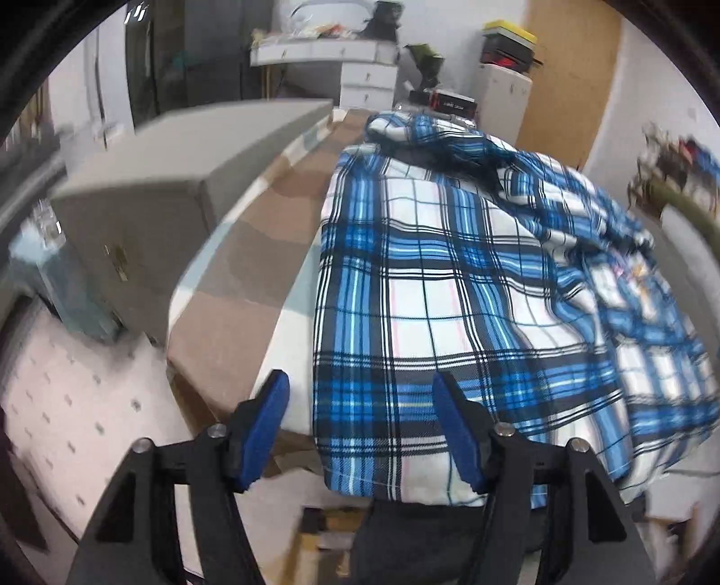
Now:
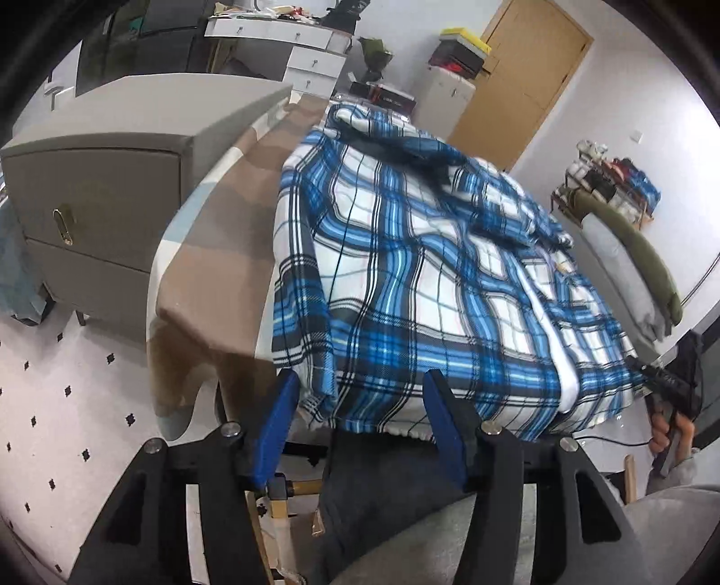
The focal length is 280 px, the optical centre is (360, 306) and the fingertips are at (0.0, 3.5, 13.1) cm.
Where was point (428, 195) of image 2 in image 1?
[487, 202]
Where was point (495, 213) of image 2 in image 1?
[558, 212]
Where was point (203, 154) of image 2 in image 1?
[223, 192]
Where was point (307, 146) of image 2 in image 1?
[338, 167]
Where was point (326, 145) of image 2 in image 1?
[358, 162]
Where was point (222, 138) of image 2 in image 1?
[246, 172]
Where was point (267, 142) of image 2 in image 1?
[303, 167]
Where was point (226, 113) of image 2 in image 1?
[245, 146]
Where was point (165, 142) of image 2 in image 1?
[183, 186]
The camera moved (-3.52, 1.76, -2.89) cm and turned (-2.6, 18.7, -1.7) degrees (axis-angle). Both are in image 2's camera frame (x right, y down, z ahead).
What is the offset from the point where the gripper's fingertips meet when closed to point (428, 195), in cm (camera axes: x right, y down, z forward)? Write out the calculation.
Match in image 1: (487, 202)
Lens distortion: too large to triangulate
Estimated depth ~ 28.0 cm
Right of the camera ~ 7.3 cm
Down from the camera ~ -12.1 cm
Offset = (right, down, depth) - fingertips = (7.3, -12.1, 28.0) - (0.0, 3.5, 13.1) = (7.3, -15.6, 14.9) cm
Between the fingers? no
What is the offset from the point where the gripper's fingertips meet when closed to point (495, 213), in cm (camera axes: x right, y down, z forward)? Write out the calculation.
Match in image 1: (558, 212)
Lens distortion: too large to triangulate
Estimated depth ~ 28.6 cm
Right of the camera ~ 15.7 cm
Down from the camera ~ -10.8 cm
Offset = (right, down, depth) - fingertips = (15.7, -10.8, 28.6) - (0.0, 3.5, 13.1) = (15.7, -14.3, 15.5) cm
Between the fingers? no
